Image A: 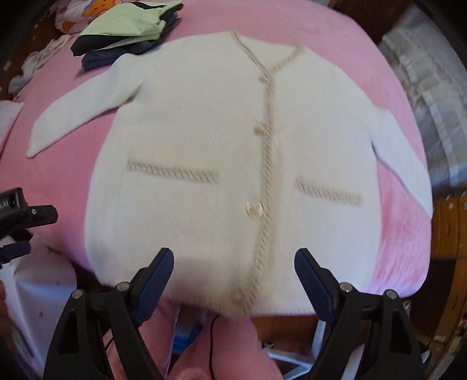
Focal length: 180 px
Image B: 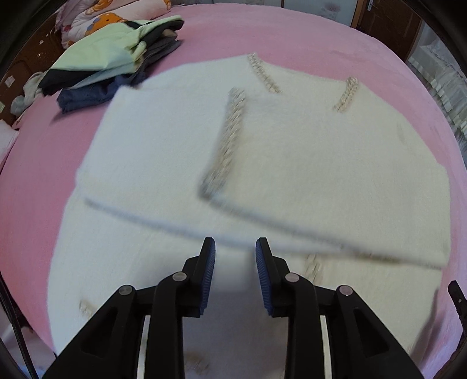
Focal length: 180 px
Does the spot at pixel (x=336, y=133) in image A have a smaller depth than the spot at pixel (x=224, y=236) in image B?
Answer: No.
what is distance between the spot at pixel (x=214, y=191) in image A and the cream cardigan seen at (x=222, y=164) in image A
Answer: Approx. 4 centimeters.
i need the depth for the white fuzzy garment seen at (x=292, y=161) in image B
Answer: Approx. 16 centimeters.
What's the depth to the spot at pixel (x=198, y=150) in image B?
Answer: Approx. 18 centimeters.
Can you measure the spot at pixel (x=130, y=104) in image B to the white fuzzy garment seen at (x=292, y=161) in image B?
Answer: Approx. 24 centimeters.
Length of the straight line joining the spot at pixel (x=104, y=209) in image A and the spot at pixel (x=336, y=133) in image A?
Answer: Approx. 44 centimeters.
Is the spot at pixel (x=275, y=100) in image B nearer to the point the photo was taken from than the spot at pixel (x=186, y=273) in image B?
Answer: No.
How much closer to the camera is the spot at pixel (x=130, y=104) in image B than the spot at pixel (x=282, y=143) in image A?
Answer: 6 centimeters.
